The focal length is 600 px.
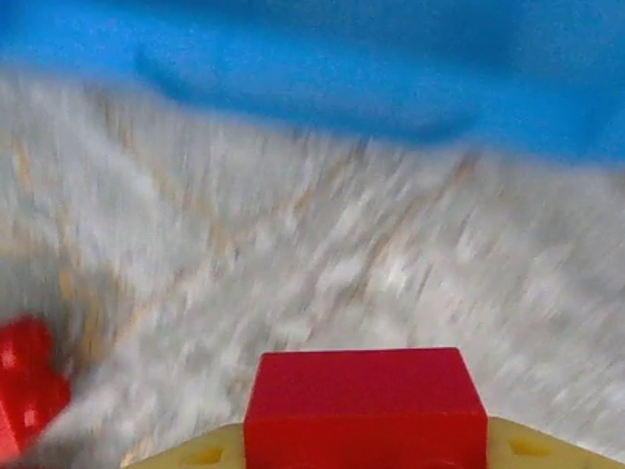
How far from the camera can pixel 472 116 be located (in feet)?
0.435

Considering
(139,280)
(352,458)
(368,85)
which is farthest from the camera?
(139,280)

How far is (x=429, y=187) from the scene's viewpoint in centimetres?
18.9

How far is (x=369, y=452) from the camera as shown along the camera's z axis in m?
0.078

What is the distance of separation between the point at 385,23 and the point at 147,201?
0.296ft

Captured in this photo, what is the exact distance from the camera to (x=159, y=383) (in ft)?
0.611

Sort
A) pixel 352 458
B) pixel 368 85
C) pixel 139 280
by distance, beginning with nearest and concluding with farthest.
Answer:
pixel 352 458, pixel 368 85, pixel 139 280

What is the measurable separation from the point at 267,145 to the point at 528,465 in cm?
13.2

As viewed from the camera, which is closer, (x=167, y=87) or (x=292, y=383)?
(x=292, y=383)

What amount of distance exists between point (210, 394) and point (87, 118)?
0.090m

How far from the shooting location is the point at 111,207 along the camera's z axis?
0.183 m

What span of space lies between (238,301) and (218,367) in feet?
0.070

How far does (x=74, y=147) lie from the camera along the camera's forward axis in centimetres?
18.2

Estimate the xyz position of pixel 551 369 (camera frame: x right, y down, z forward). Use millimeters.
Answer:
(79, 45, 194)

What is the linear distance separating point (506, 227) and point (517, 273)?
0.016 m

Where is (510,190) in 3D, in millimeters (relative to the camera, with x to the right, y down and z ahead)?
(64, -14, 191)

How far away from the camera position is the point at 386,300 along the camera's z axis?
0.190 m

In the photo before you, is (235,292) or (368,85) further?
(235,292)

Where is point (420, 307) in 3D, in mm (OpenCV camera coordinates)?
(35, 23, 191)

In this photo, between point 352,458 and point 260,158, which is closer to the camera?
point 352,458

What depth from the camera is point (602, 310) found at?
0.639ft

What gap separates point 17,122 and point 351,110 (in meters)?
0.106

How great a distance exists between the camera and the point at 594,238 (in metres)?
0.194
